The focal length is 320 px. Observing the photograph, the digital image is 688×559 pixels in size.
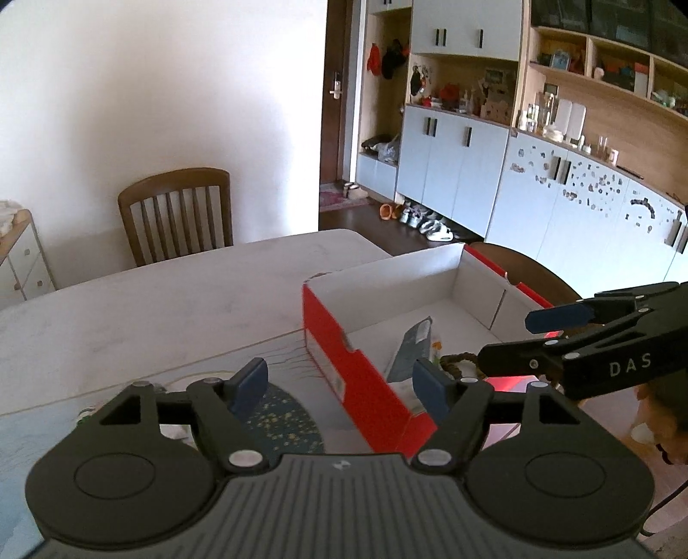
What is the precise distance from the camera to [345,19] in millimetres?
2350

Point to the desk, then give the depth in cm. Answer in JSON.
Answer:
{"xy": [150, 310], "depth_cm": 48.2}

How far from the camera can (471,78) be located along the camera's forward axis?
205.2 centimetres

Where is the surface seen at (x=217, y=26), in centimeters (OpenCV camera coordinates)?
(-46.3, -97.4, 84.0)

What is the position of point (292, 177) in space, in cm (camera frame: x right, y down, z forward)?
(-22.3, -49.4, 138.8)

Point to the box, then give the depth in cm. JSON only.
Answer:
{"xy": [344, 366], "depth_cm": 33.7}

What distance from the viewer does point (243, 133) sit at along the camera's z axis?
1.156 meters

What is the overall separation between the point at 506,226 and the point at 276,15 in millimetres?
1821

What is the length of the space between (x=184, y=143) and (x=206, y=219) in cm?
33.2

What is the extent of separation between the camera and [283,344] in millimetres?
448

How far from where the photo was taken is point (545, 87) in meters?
1.556

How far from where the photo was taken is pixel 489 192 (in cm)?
196.7

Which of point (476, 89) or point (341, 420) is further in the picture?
point (476, 89)

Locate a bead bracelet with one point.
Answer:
(460, 359)

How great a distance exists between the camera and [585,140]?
1474 mm

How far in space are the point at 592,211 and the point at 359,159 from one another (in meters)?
2.284

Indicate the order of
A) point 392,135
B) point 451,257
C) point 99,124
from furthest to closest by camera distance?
point 392,135
point 99,124
point 451,257

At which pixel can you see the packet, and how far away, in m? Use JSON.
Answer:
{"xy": [410, 346], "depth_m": 0.392}

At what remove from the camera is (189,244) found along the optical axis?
1.240 meters

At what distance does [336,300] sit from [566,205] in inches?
69.80

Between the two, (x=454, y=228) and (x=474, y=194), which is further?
(x=454, y=228)
